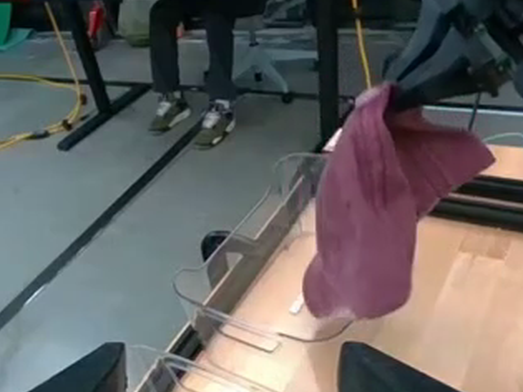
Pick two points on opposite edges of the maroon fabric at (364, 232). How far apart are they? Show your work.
Real span ≈ 16.8 cm
Edges: (317, 314), (429, 124)
Apparent span = √((429 − 317)² + (314 − 124)²) = 221 px
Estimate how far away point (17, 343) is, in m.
1.961
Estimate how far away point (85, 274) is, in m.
2.179
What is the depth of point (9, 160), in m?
3.160
